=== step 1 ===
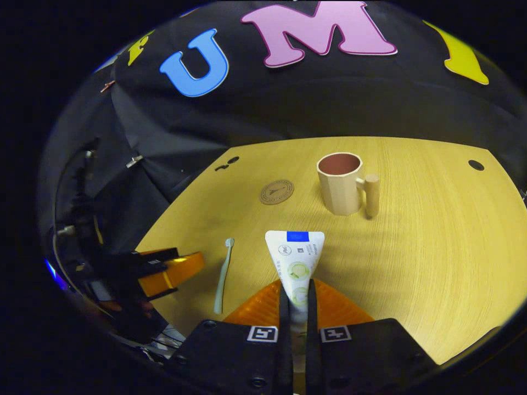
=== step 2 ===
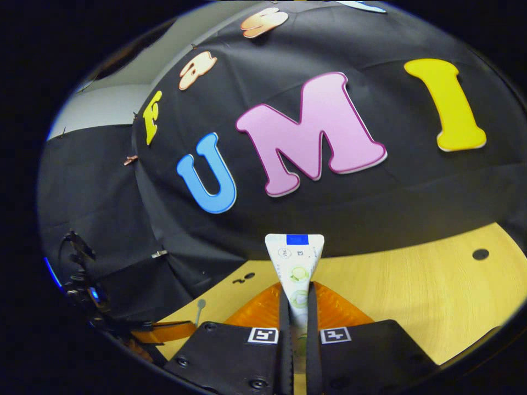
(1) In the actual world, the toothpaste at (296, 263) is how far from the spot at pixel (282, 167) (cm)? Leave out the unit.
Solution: 38.9
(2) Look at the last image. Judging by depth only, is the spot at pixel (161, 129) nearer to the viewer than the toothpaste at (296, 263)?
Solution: no
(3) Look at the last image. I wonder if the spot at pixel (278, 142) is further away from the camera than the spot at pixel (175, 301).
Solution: no
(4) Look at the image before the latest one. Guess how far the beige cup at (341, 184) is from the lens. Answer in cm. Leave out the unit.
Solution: 24.9
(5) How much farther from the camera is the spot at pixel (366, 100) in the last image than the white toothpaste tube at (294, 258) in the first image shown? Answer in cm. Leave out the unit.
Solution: 16.7
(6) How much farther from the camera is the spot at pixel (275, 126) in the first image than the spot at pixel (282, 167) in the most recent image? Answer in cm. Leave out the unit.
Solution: 13.2
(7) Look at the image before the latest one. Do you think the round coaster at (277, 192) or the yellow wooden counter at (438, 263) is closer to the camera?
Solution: yellow wooden counter
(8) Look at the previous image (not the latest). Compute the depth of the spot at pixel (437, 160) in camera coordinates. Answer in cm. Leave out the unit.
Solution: 27.5
